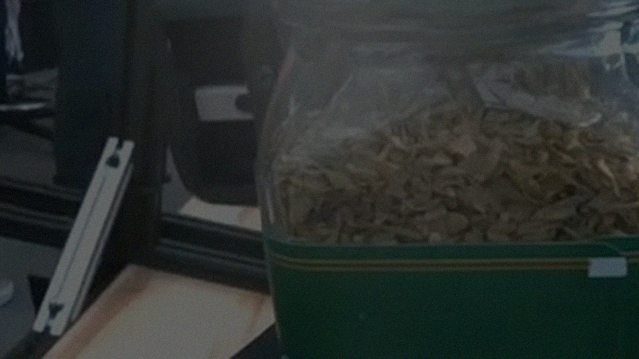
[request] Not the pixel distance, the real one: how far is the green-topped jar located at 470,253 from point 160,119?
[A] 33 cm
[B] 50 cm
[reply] [B]
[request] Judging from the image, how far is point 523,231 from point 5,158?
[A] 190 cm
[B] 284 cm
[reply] [B]
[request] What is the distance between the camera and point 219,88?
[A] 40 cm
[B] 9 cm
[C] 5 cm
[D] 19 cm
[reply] [D]
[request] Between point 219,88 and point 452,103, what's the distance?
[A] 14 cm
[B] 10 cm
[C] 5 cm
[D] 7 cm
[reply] [A]
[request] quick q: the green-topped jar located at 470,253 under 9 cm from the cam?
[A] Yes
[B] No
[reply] [A]
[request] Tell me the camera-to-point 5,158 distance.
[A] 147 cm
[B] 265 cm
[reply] [B]
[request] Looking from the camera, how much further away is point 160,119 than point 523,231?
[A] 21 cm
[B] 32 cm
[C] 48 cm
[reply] [C]
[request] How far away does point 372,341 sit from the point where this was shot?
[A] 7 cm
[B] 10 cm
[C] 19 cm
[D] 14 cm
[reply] [A]
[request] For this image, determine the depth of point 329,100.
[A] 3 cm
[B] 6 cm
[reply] [B]
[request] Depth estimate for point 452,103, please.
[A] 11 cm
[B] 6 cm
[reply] [B]
